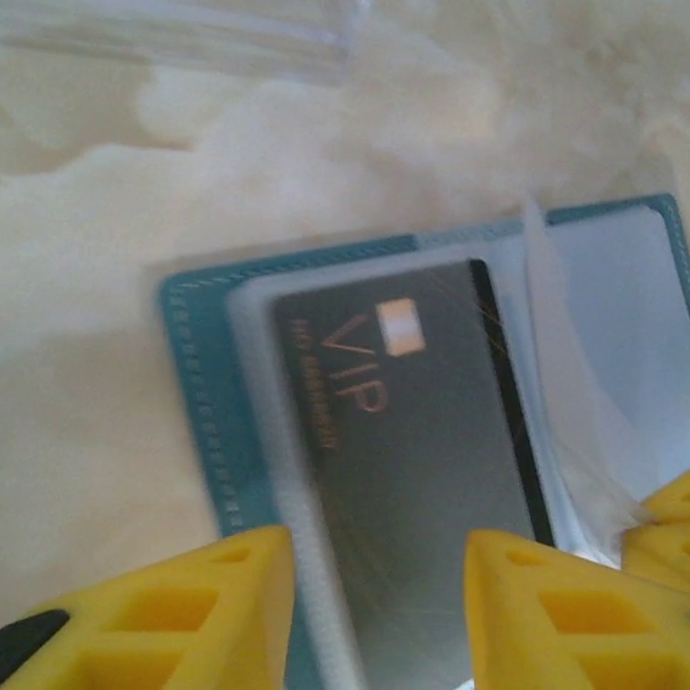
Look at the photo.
- The gripper must shift which way to line up with the card holder at (197,374), left or right?
= left
- Quick check: fingertips to the card holder at (197,374), along the approach axis, how far in centimeters? Number only.
= 2.4
